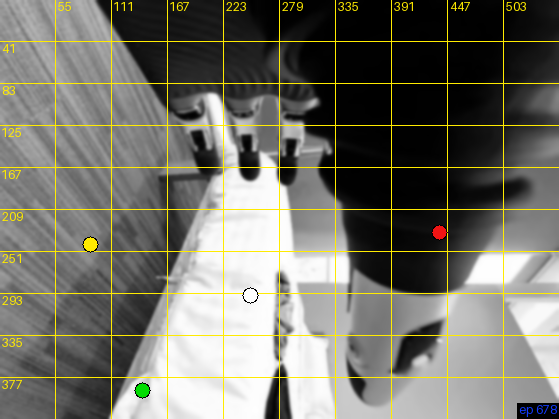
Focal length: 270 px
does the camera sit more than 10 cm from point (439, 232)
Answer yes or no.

No

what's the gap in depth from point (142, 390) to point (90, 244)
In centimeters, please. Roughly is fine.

Roughly 28 cm.

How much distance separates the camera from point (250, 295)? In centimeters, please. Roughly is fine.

Maybe 64 cm.

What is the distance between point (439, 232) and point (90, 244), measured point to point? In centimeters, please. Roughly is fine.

93 cm or so.

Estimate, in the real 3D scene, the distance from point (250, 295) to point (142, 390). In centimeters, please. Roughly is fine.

I'd say 26 cm.

